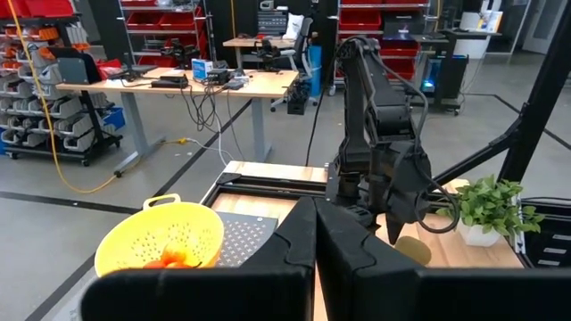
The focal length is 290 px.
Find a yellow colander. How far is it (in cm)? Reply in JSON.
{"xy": [183, 222], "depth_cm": 42.7}
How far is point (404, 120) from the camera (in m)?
0.499
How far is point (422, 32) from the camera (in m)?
3.871
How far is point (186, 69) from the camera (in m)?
2.516
